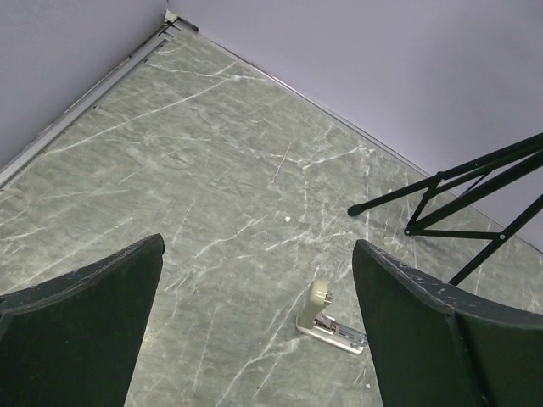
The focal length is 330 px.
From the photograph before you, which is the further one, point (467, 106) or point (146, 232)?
point (467, 106)

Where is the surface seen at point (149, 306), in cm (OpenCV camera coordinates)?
(-4.9, 4.1, 13.4)

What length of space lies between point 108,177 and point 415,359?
0.433 metres

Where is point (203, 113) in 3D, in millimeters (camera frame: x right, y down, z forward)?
(-111, -153, 549)

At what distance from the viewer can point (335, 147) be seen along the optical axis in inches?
25.49

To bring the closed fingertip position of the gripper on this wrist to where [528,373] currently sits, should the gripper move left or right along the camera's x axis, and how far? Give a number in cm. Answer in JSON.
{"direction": "right", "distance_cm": 4.7}

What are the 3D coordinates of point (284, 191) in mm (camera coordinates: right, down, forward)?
(23, -24, 543)

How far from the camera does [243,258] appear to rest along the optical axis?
45.8 cm

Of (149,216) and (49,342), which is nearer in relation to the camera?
(49,342)

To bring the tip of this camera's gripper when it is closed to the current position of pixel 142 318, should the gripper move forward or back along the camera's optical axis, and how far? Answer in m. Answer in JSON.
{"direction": "back", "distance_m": 0.023}

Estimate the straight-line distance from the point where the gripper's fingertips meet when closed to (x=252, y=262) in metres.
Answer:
0.318

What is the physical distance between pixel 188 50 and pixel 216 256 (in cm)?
39.6

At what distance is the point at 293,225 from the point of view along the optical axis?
51.9 cm

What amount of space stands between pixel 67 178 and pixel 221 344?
0.914ft

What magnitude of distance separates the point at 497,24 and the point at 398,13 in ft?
0.479

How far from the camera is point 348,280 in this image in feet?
1.687

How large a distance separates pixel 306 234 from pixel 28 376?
0.466 meters

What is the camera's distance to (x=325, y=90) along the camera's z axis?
670 millimetres

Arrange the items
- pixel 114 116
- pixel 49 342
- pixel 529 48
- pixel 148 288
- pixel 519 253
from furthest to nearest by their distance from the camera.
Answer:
pixel 519 253 → pixel 529 48 → pixel 114 116 → pixel 148 288 → pixel 49 342

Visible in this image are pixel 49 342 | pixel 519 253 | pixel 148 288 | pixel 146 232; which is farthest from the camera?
pixel 519 253

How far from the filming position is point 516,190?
0.700m

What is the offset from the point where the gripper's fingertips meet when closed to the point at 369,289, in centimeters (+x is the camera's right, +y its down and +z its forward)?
(4.3, 1.4, -2.6)

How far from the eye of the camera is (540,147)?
0.398 metres

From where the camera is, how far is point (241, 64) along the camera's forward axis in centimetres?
64.8

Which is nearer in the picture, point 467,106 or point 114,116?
point 114,116

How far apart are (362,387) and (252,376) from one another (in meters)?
0.159

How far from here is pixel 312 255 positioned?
50.7 cm
